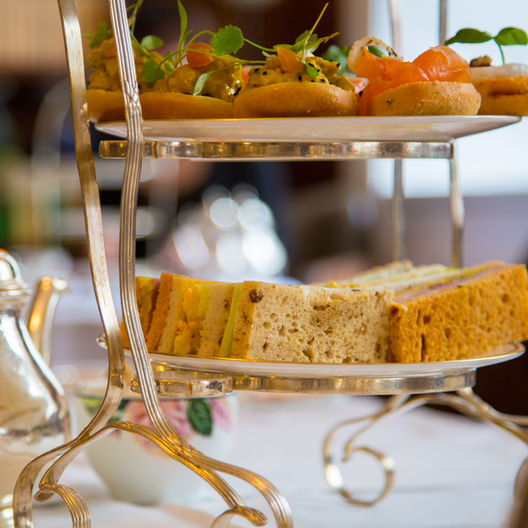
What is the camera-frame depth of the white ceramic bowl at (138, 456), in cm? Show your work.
Opposite edges: (76, 423), (237, 423)
Physical size parallel to the image plane: about 8.2 cm
Size in the image = 237 - 76 = 161 px
Focal length: about 2070 px
Distance from the camera = focal length * physical size / size in the image = 2070 * 8.2 / 161 = 105.4 cm
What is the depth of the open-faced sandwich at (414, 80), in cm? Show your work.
Opposite edges: (349, 66), (469, 66)
Physical size parallel to the image plane: about 5.5 cm
Size in the image = 469 - 349 = 120 px
Distance from the camera = focal length * physical size / size in the image = 2070 * 5.5 / 120 = 94.9 cm
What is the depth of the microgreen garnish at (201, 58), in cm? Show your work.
Opposite edges: (134, 39), (247, 40)
Physical size parallel to the image plane: about 5.3 cm
Size in the image = sqrt((247 - 134)^2 + (40 - 39)^2) = 113 px
Distance from the camera = focal length * physical size / size in the image = 2070 * 5.3 / 113 = 97.1 cm
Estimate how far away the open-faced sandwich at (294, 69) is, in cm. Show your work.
Opposite edges: (233, 101), (357, 101)
Physical size parallel to the image plane: about 5.7 cm
Size in the image = 357 - 233 = 124 px
Distance from the camera = focal length * physical size / size in the image = 2070 * 5.7 / 124 = 95.2 cm
